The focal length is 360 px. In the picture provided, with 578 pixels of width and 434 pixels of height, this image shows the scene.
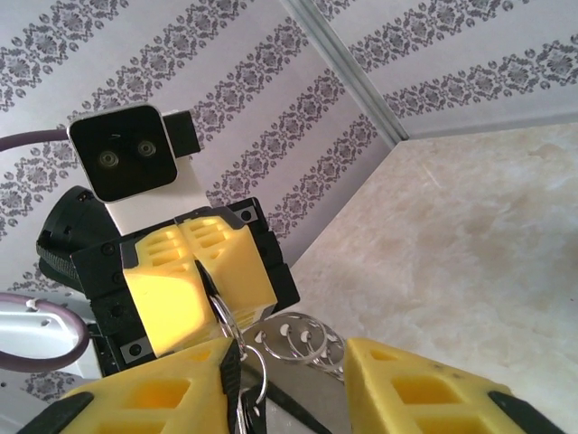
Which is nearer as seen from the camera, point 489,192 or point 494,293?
point 494,293

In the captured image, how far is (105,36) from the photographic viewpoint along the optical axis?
634mm

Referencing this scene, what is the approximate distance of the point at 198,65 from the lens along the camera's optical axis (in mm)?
699

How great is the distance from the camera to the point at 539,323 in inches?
13.41

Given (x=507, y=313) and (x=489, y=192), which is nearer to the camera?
(x=507, y=313)

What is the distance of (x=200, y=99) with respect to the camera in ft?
2.330

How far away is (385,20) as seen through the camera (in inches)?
25.38

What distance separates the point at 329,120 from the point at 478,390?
2.631 ft

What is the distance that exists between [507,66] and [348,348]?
624 millimetres

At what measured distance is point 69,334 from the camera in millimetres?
274

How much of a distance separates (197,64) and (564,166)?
636 mm

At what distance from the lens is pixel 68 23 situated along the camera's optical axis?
2.003 ft

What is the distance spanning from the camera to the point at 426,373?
0.232 ft

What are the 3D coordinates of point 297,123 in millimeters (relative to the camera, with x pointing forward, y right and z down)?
(793, 19, -217)

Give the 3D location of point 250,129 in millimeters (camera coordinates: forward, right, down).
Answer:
(755, -82, -193)

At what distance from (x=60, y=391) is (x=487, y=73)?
0.966m

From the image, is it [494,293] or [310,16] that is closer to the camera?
[494,293]

